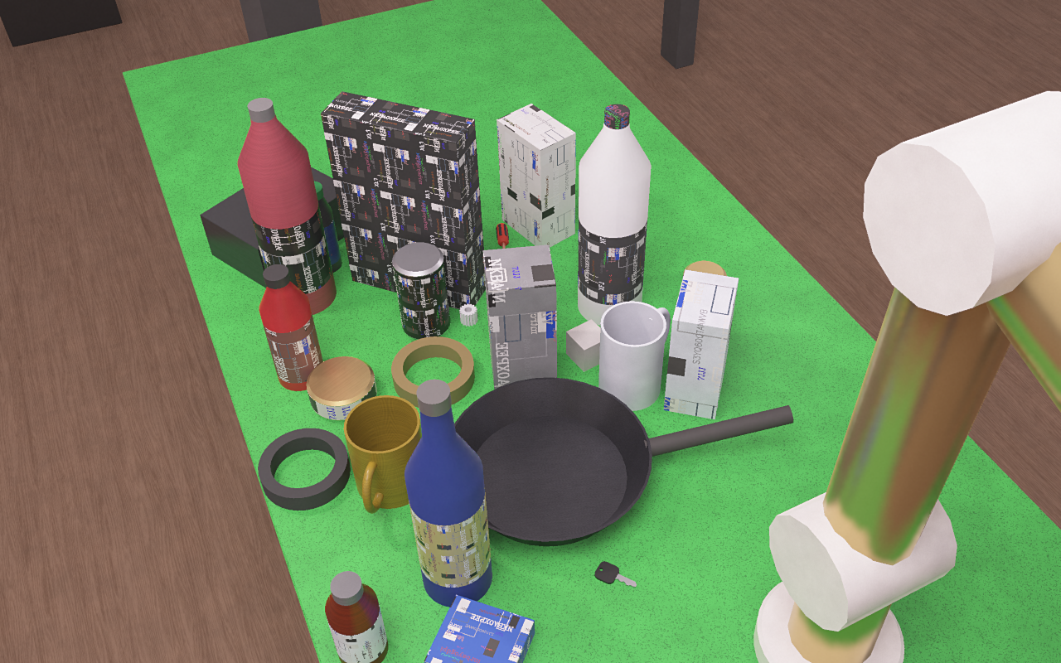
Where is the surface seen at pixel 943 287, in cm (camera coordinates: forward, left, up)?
(64.5, -25.3, 2.7)

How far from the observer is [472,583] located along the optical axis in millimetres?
1103

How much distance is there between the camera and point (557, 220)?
1522 mm

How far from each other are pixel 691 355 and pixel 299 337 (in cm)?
47.6

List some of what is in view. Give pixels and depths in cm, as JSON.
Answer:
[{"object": "bottle", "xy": [288, 329], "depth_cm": 127.8}, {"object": "key", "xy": [612, 574], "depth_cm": 114.6}]

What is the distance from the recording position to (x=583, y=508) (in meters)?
1.208

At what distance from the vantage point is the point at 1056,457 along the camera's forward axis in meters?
2.284

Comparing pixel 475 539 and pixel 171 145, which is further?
pixel 171 145

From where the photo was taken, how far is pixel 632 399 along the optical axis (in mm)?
1302

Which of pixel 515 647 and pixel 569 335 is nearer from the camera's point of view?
pixel 515 647

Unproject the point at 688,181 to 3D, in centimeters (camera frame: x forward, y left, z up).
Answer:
(165.3, -24.7, 23.6)

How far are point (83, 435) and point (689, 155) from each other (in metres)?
1.538

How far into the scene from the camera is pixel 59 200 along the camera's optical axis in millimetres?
3028

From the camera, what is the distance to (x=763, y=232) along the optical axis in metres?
1.559

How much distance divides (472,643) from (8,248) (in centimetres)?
233.4

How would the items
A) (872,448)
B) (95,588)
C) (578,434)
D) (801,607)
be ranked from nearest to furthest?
1. (872,448)
2. (801,607)
3. (578,434)
4. (95,588)

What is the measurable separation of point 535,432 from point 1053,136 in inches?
30.43

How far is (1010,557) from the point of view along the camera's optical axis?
1153 mm
